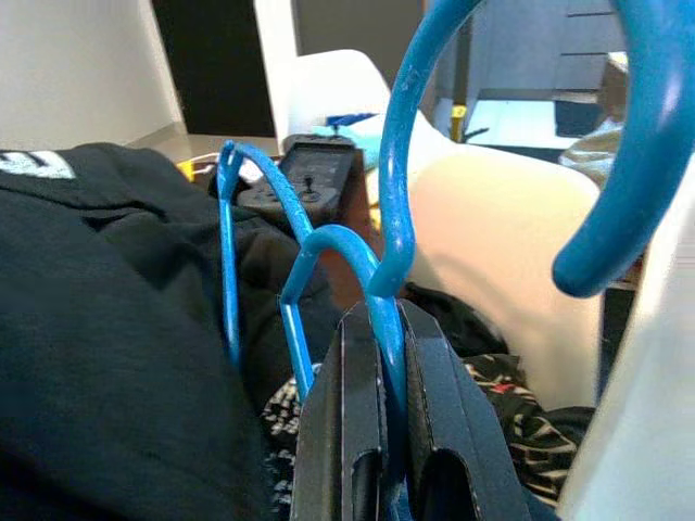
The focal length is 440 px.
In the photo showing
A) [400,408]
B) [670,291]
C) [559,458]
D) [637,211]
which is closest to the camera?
[637,211]

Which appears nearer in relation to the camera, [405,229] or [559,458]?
[405,229]

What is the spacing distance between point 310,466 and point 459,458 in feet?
0.07

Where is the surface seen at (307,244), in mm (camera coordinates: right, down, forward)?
(-12, -3, 122)

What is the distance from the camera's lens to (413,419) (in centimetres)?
7.3

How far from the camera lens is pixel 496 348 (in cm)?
56.9

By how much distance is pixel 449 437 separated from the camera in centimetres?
6.6

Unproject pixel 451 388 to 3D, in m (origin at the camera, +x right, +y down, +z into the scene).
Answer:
(0.017, 0.022, 0.074)

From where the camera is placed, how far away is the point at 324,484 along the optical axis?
0.205 ft

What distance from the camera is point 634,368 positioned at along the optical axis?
0.36m

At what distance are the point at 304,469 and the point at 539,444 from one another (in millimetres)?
493

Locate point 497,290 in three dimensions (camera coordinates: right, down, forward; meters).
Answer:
(0.174, 0.042, 0.519)

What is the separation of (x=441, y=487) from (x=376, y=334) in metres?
0.03

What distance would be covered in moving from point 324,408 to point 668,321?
38.3 cm

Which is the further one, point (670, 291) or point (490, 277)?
point (490, 277)

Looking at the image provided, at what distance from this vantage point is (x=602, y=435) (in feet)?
1.25

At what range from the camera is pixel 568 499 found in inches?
15.86

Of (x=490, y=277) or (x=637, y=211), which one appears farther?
(x=490, y=277)

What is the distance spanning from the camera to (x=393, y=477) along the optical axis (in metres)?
0.08

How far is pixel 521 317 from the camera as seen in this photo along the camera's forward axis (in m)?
0.52

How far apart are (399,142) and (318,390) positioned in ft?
0.16

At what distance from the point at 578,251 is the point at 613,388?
375 mm

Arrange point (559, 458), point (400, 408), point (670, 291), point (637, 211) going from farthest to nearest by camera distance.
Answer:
1. point (559, 458)
2. point (670, 291)
3. point (400, 408)
4. point (637, 211)
